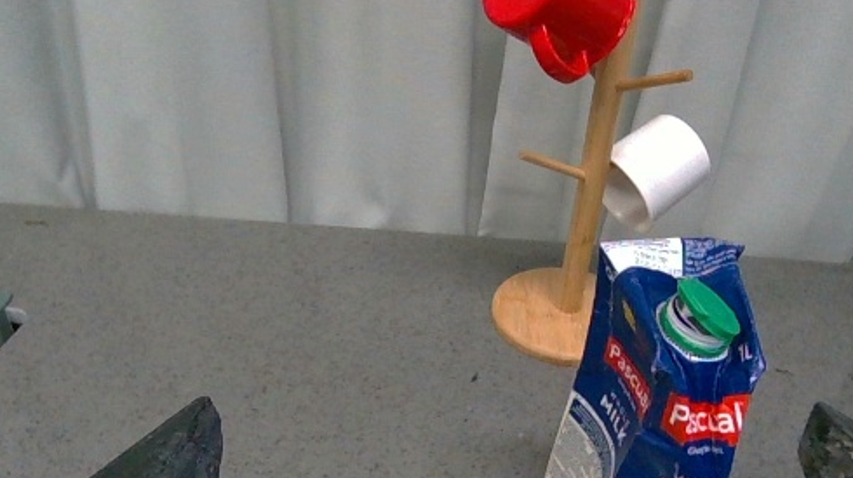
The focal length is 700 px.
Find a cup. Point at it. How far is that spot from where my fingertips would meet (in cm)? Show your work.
Where the fingertips would meet: at (511, 423), depth ≈ 10.2 cm
Cup: at (660, 160), depth ≈ 51.2 cm
Forward = object depth − fingertip depth = 51.2 − 10.2 = 41.0 cm
Right of the fingertips ≈ 15.1 cm
Down from the fingertips ≈ -12.0 cm
Total distance = √(forward² + right² + down²) = √(41.0² + 15.1² + (-12.0)²) = 45.3 cm
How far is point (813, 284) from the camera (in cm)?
67.5
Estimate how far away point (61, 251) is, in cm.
64.8
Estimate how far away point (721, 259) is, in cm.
29.9
